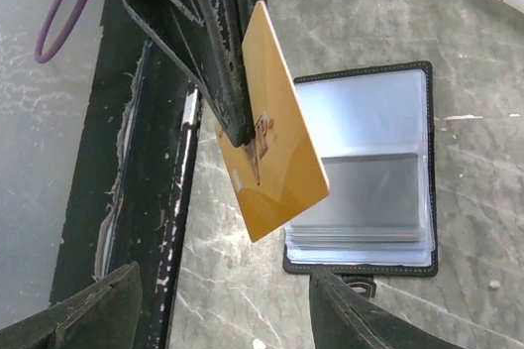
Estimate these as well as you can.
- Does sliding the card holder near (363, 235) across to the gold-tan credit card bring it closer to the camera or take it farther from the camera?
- closer
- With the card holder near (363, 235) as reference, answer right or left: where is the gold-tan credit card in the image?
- left
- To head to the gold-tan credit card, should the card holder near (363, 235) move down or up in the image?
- up
